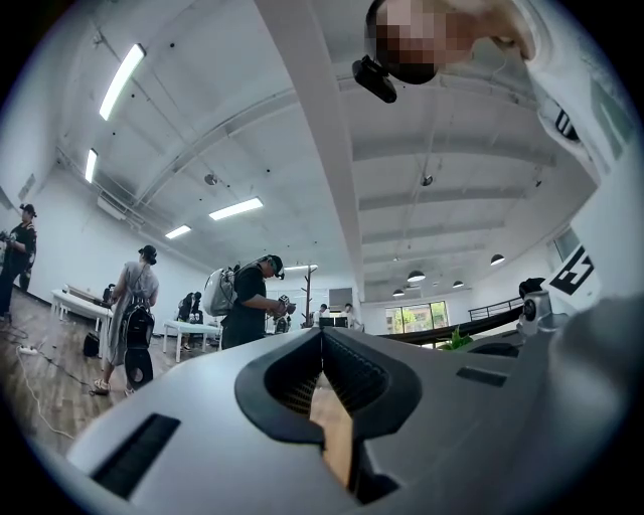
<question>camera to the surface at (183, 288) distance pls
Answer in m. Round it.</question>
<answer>4.61 m</answer>
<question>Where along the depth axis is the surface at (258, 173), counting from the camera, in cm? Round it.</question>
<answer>257 cm</answer>
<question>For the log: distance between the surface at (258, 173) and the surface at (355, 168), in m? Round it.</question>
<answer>1.83 m</answer>
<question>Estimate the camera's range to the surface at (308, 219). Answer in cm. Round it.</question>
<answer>385 cm</answer>
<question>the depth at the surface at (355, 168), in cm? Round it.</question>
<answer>251 cm</answer>
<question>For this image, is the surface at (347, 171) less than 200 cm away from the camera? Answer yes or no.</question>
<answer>Yes</answer>
